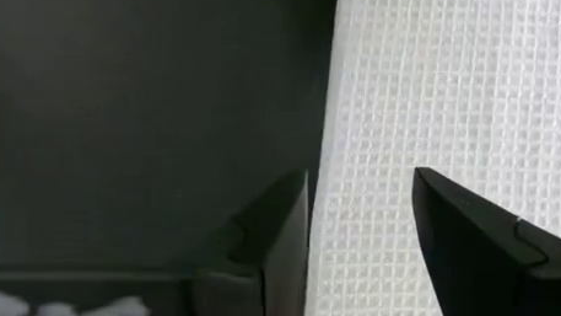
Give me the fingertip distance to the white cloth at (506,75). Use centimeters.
About 16 centimeters.
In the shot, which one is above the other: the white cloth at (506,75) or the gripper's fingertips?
The white cloth at (506,75).
